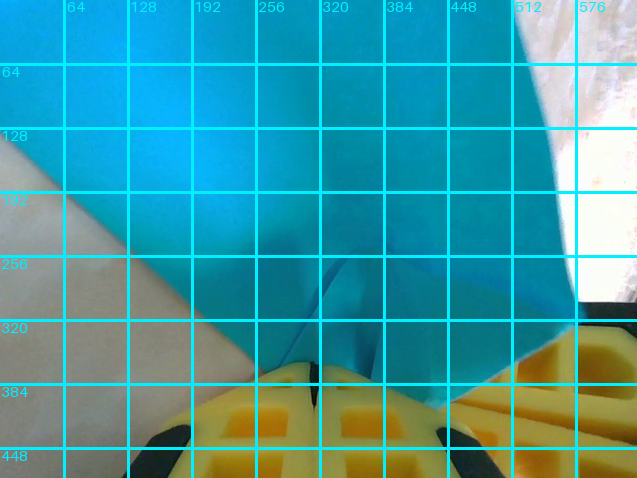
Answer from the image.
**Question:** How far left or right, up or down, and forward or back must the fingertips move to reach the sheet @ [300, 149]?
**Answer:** left: 0.4 centimetres; up: 5.2 centimetres; forward: 1.7 centimetres

